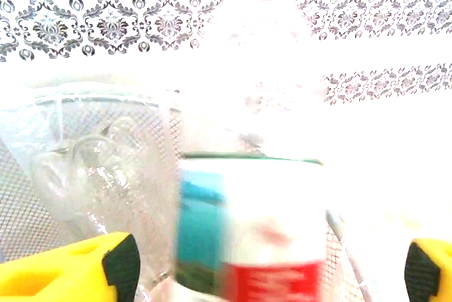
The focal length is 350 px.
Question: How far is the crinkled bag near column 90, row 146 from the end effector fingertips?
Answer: 7.2 inches

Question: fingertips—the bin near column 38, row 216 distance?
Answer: 8.4 inches

